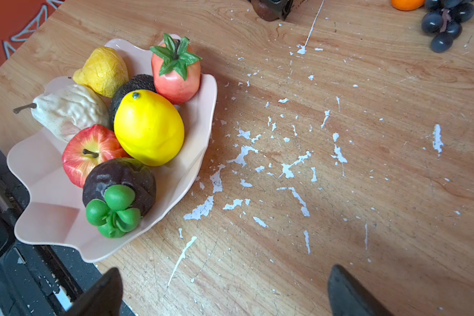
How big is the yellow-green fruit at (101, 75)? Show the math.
True size ≈ 5.0 cm
Edge pixels: (90, 88), (119, 56)
Size in the image = sqrt((119 - 90)^2 + (88 - 56)^2) = 43 px
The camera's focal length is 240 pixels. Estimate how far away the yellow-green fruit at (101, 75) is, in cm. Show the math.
Distance = focal length * true size / size in the image = 240 * 5.0 / 43 = 27.9 cm
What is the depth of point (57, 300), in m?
0.271
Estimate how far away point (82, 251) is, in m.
0.219
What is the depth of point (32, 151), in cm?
29.1
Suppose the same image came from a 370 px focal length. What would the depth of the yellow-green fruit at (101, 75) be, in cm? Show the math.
Distance = focal length * true size / size in the image = 370 * 5.0 / 43 = 43.0 cm
